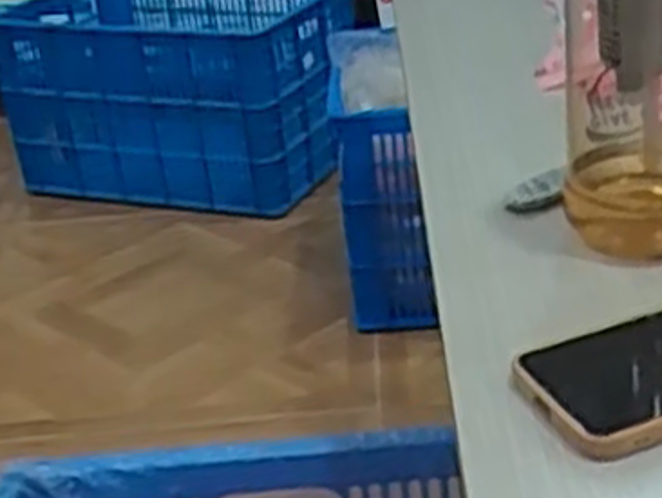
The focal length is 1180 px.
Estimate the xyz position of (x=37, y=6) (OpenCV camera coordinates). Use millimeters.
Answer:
(-637, -529, 2645)

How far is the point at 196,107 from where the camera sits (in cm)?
233.0

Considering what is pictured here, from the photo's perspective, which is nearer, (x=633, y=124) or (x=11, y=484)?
(x=633, y=124)

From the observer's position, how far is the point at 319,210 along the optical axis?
88.27 inches

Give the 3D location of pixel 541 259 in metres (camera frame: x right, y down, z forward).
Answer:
(0.107, 0.006, 0.597)

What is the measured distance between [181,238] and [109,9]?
0.759m

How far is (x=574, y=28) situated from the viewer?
56.7 cm

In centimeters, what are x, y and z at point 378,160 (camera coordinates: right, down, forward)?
(7.4, -13.5, 180.5)

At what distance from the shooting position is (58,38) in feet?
8.591

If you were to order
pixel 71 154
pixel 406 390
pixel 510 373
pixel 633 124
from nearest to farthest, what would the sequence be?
pixel 510 373
pixel 633 124
pixel 406 390
pixel 71 154

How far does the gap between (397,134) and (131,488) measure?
84.2 centimetres

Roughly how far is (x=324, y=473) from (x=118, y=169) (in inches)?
58.36

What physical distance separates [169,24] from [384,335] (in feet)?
3.667

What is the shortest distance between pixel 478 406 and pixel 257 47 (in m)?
1.969

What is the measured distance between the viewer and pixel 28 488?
3.444 ft

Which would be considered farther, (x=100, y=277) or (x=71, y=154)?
(x=71, y=154)

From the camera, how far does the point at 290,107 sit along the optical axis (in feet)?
7.675

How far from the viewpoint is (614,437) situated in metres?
0.455

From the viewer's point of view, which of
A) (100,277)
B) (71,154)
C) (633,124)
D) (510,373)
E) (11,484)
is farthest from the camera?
(71,154)

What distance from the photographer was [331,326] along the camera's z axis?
1948 millimetres

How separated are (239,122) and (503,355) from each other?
1868 millimetres

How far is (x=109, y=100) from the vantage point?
2.376 metres

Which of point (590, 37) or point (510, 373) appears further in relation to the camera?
point (590, 37)
